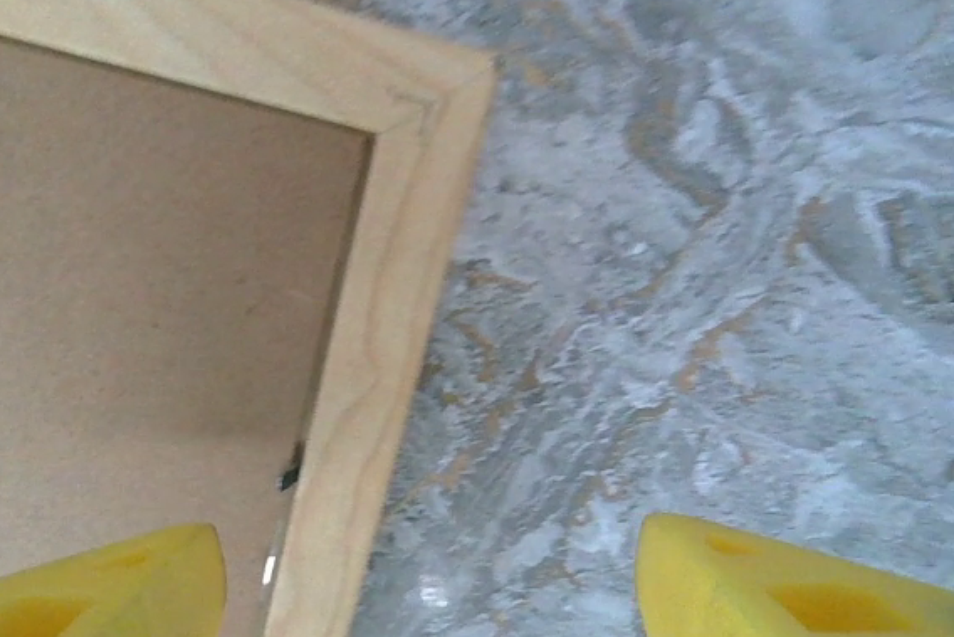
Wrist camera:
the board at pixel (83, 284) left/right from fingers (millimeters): left 54
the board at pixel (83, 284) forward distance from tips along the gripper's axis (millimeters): 24
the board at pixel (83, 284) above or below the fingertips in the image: above
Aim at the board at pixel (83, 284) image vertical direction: up
